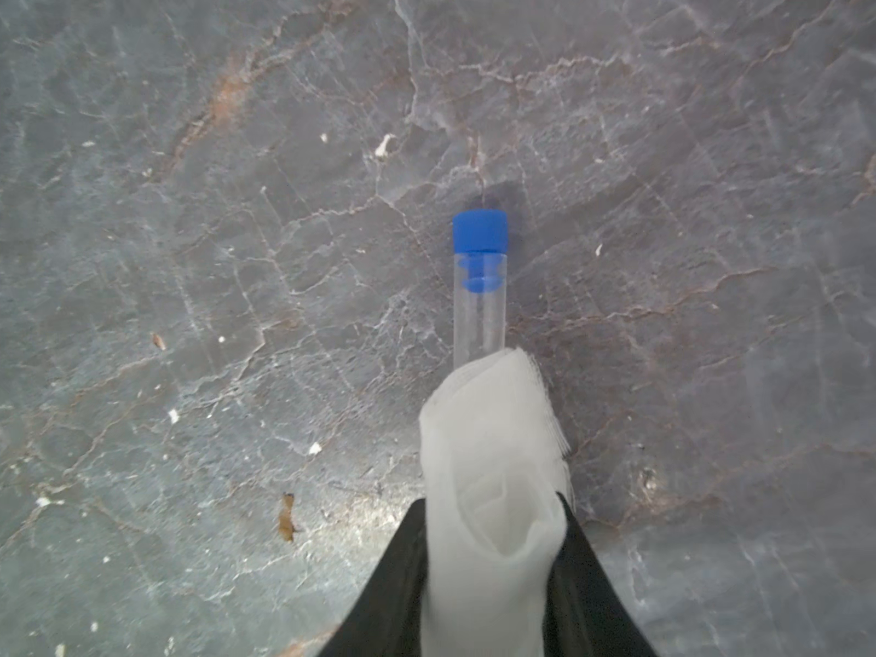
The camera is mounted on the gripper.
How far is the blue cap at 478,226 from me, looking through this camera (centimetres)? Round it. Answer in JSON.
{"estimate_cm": 11}
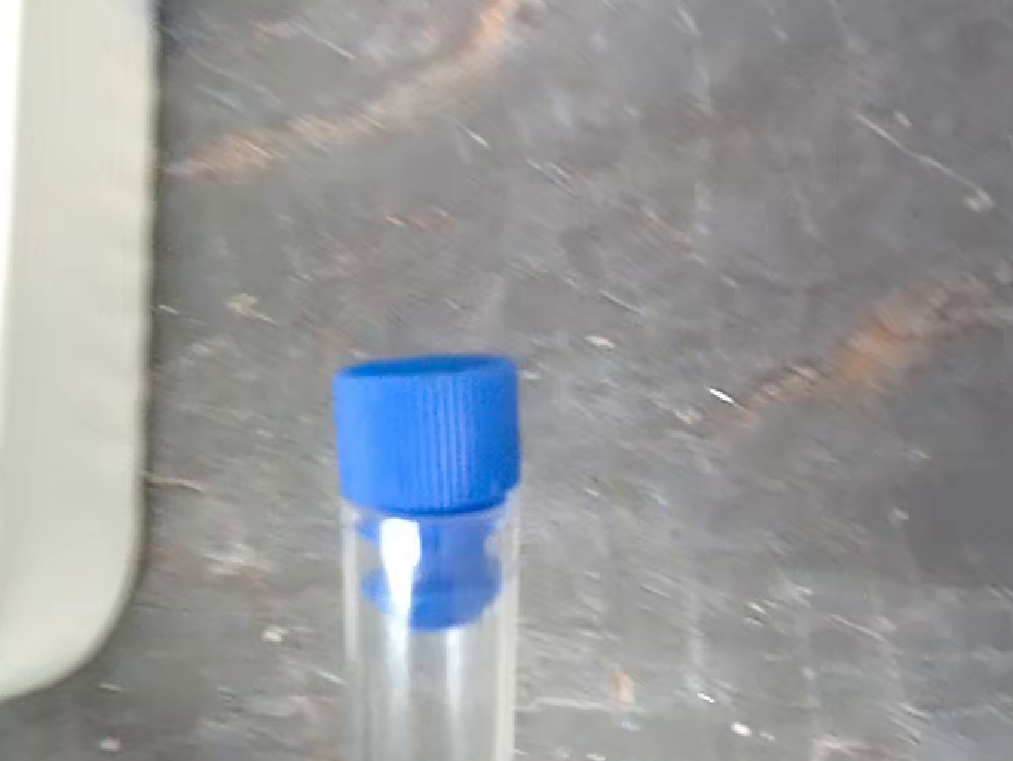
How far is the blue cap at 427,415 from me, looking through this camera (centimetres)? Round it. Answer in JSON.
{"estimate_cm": 8}
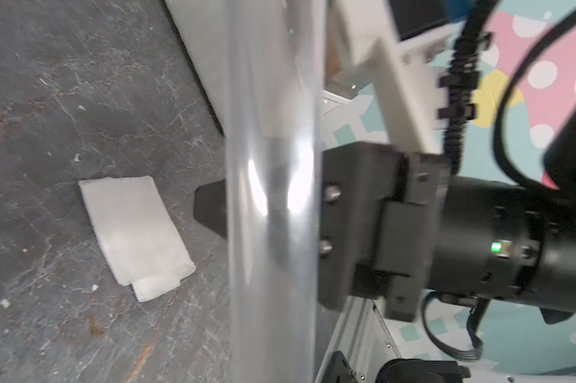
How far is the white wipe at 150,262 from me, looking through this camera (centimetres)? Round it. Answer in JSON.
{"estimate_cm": 28}
